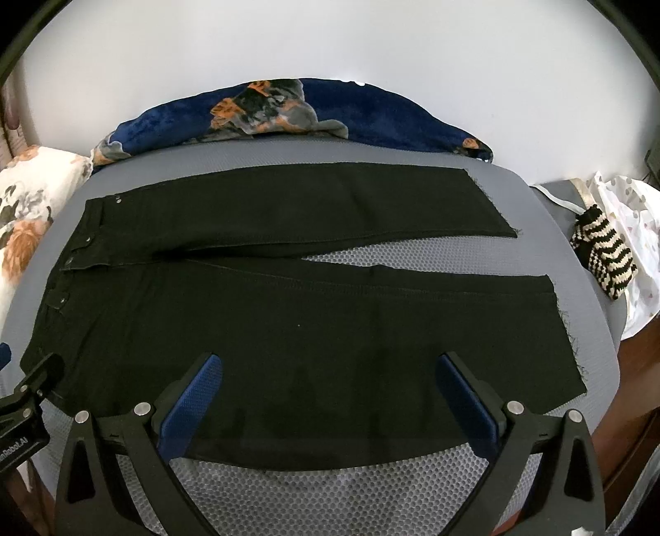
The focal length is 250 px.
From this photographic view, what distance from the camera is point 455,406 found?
0.08 meters

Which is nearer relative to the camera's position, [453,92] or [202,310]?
[202,310]

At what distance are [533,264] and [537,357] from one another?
16.6 centimetres

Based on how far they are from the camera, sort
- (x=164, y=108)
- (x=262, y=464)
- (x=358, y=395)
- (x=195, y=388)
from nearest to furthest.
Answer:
1. (x=195, y=388)
2. (x=262, y=464)
3. (x=358, y=395)
4. (x=164, y=108)

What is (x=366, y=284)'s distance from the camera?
0.26 meters

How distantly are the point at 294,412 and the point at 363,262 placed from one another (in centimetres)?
17.2

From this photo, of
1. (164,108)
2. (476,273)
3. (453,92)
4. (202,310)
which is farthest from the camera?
(453,92)

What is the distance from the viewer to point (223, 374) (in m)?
0.19

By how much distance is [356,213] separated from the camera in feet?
1.05

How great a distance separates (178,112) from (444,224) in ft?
1.82

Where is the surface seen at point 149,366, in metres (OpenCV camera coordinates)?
(-0.170, 0.084, 0.186)

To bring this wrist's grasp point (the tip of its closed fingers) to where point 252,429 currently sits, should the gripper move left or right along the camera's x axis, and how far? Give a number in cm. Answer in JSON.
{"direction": "left", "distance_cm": 6.2}

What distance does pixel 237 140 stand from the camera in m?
0.45

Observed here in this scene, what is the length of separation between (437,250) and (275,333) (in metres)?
0.22

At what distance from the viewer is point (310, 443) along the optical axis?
167 millimetres

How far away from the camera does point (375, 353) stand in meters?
0.21

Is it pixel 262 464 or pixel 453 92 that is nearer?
pixel 262 464

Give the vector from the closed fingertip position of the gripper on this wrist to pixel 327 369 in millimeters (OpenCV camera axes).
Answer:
(-2, 40, 76)

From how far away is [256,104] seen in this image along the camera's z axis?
15.72 inches

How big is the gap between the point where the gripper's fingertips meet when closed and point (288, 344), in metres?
0.10

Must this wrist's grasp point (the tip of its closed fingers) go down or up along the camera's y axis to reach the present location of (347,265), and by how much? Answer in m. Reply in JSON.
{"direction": "up", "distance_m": 0.050}

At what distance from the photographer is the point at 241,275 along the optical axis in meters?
0.25

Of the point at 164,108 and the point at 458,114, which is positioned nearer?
the point at 164,108

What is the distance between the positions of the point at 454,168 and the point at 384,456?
506 mm

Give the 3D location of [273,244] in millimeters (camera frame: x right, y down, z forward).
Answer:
(-60, -37, 270)

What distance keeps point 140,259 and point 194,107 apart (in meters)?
0.36

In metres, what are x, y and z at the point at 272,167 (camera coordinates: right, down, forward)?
(-0.093, -0.183, 0.382)
